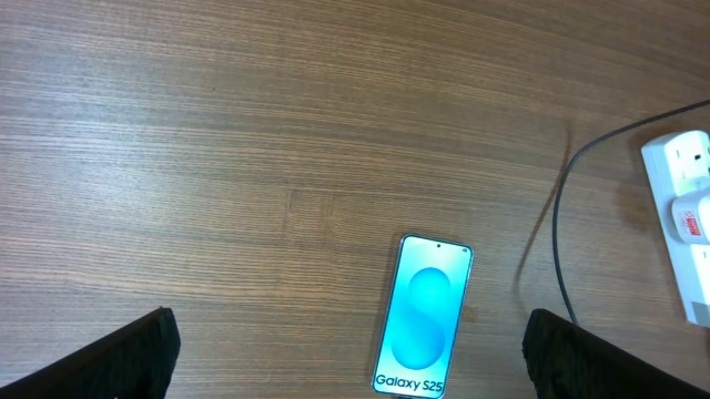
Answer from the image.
The axial distance from the jaws to the phone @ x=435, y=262 is 199 mm.
Measured against the claw, the phone lies right.
